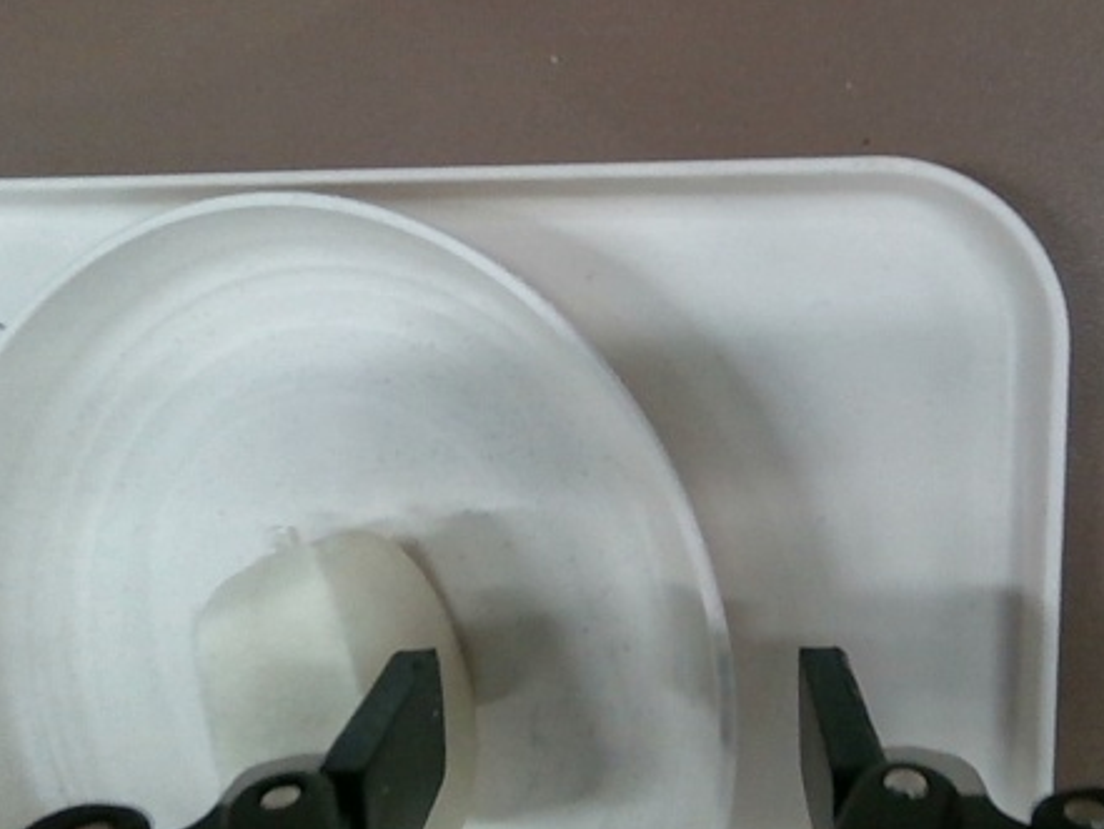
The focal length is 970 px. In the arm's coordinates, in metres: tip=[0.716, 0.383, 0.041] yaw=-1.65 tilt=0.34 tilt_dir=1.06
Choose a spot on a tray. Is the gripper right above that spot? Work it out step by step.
Tray: at (877, 386)
Spot straight below the gripper: (675, 640)
Error right in the picture ≈ 0.040 m
Error up in the picture ≈ 0.050 m
Picture right, in the arm's axes = (cos(yaw), sin(yaw)) = (cos(-1.65), sin(-1.65)) = (-0.079, -0.997)
Picture up, in the arm's axes = (-sin(yaw), cos(yaw)) = (0.997, -0.079)
Move = error right × picture right + error up × picture up = 0.040 × (-0.079, -0.997) + 0.050 × (0.997, -0.079) = (0.047, -0.044) m
Goal = tip + move = (0.716, 0.383) + (0.047, -0.044) = (0.763, 0.339) m
Length of the move = √(0.047² + (-0.044)²) = 0.064 m
Lined up (within 0.02 m)? 0.064 ≥ 0.02, so no
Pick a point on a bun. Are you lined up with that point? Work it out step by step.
Bun: at (304, 639)
Spot straight below the gripper: (675, 640)
Error right in the picture ≈ -0.064 m
Error up in the picture ≈ 0.004 m
Picture right, in the arm's axes = (cos(yaw), sin(yaw)) = (cos(-1.65), sin(-1.65)) = (-0.079, -0.997)
Picture up, in the arm's axes = (-sin(yaw), cos(yaw)) = (0.997, -0.079)
Move = error right × picture right + error up × picture up = -0.064 × (-0.079, -0.997) + 0.004 × (0.997, -0.079) = (0.009, 0.063) m
Goal = tip + move = (0.716, 0.383) + (0.009, 0.063) = (0.725, 0.446) m
Length of the move = √(0.009² + 0.063²) = 0.064 m
Lined up (within 0.02 m)? 0.064 ≥ 0.02, so no
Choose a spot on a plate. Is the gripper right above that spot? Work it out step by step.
Plate: at (254, 386)
Spot straight below the gripper: (675, 640)
Error right in the picture ≈ -0.100 m
Error up in the picture ≈ 0.051 m
Picture right, in the arm's axes = (cos(yaw), sin(yaw)) = (cos(-1.65), sin(-1.65)) = (-0.079, -0.997)
Picture up, in the arm's axes = (-sin(yaw), cos(yaw)) = (0.997, -0.079)
Move = error right × picture right + error up × picture up = -0.100 × (-0.079, -0.997) + 0.051 × (0.997, -0.079) = (0.059, 0.096) m
Goal = tip + move = (0.716, 0.383) + (0.059, 0.096) = (0.775, 0.479) m
Length of the move = √(0.059² + 0.096²) = 0.113 m
Lined up (within 0.02 m)? 0.113 ≥ 0.02, so no
